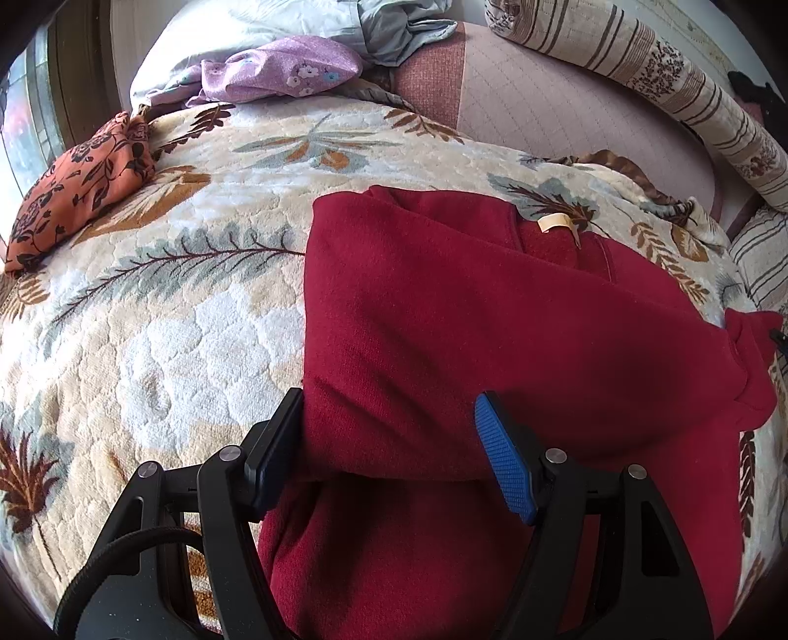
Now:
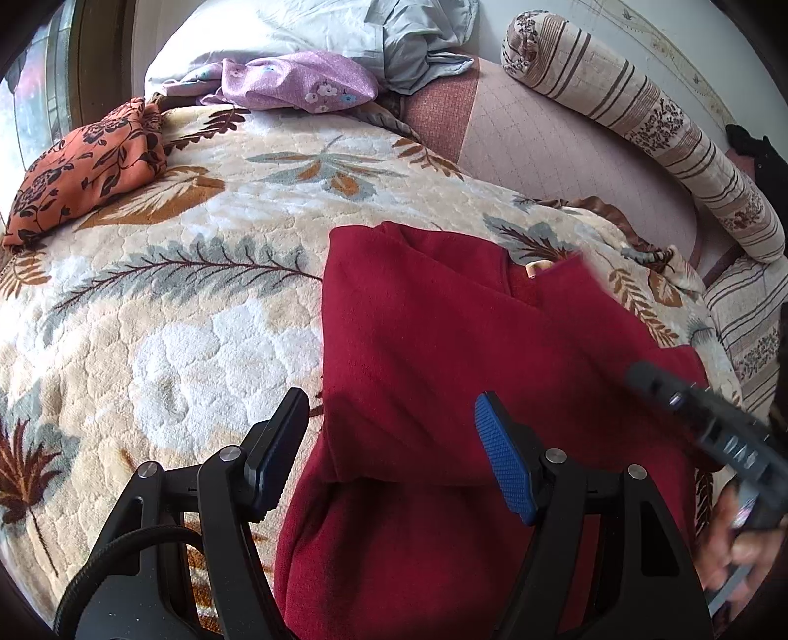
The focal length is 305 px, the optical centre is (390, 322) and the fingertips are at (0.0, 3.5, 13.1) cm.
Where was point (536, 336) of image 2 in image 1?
[555, 292]
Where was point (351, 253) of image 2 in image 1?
[333, 220]
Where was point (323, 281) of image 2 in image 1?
[306, 255]
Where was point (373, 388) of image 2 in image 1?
[356, 366]
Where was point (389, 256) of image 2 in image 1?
[376, 219]
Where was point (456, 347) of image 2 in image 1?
[459, 311]
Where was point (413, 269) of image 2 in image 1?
[405, 230]
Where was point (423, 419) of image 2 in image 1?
[422, 400]
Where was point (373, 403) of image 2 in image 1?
[356, 385]
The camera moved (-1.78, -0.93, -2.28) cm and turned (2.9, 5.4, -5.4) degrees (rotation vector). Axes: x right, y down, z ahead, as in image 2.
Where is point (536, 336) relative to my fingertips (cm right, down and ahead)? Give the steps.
Same point in image 1: (555, 292)
Lens distortion: too large to triangulate
Depth ~ 16.9 cm
Right of the camera ~ 8.9 cm
Down from the camera ~ 0.8 cm
Offset = (right, down, depth) - fingertips = (8.9, 0.8, 16.9) - (0.0, 3.5, 13.1) = (8.9, -2.7, 3.8) cm
Would the fingertips close on that exact spot? no
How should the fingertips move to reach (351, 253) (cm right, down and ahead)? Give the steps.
Same point in image 1: (333, 220)
Lens distortion: small
With the camera's turn undone = (333, 220) rotated by (-2.9, -5.4, 5.4) degrees = (313, 229)
Parallax in x = 313 - 351 = -38 px
Pixels from centre = 313 - 390 = -77 px
Depth = (focal length * move right - pixels from centre * move ahead) / parallax = (305 * (-1.78) - (-77) * (-2.28)) / (-38) = (-542.9 - 175.56) / (-38) = -718.46 / (-38) = 18.9 cm
Right of the camera = (x - centre x) * depth / focal length = (351 - 390) * 18.9 / 305 = -2.4 cm
Down from the camera = (y - centre y) * depth / focal length = (253 - 322) * 18.9 / 305 = -4.3 cm
Offset = (right, down, depth) - fingertips = (-2.4, -4.3, 18.9) - (0.0, 3.5, 13.1) = (-2.4, -7.8, 5.8) cm
Would the fingertips close on that exact spot? no
